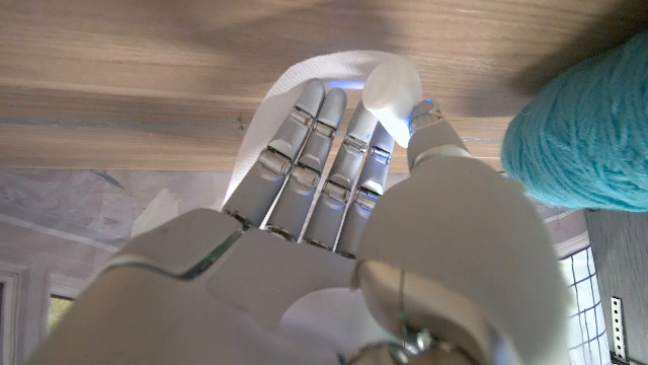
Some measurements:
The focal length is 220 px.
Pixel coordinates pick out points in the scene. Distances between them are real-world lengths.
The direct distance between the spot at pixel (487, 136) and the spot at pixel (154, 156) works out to 547 millimeters.
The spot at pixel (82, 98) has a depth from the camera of 204 millimeters.
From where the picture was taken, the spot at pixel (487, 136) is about 343 millimeters away.
